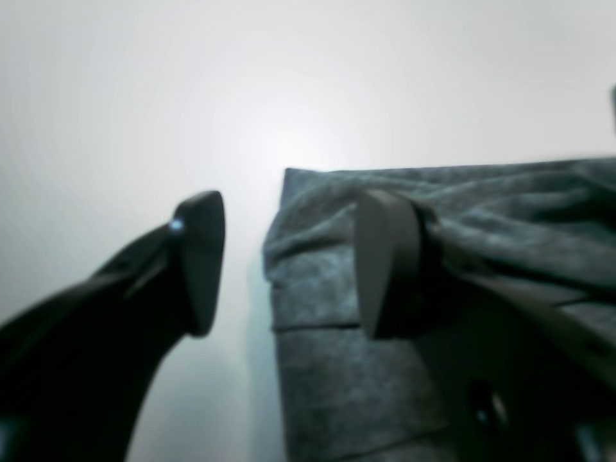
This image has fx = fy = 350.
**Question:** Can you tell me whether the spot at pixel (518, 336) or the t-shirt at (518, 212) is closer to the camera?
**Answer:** spot at pixel (518, 336)

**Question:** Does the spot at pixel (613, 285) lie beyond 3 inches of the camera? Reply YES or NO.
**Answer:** YES

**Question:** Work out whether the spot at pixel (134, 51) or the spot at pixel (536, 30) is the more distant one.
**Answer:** spot at pixel (134, 51)

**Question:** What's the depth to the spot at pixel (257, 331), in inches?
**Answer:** 7.9

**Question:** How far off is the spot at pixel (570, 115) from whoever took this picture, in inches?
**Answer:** 7.8

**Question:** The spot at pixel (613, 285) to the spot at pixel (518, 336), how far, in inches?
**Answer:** 5.8

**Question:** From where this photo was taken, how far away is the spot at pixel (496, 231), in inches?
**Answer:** 7.3

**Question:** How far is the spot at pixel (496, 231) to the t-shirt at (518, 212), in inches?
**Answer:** 0.7

